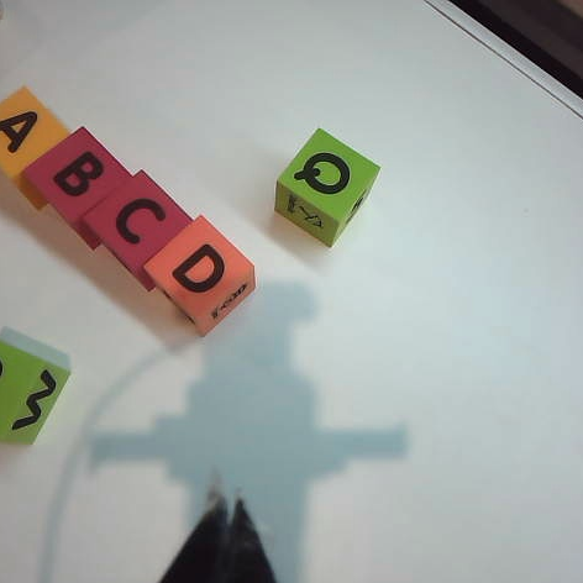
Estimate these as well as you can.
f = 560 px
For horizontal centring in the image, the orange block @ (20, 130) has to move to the right.
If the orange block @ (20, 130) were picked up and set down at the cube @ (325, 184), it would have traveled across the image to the right.
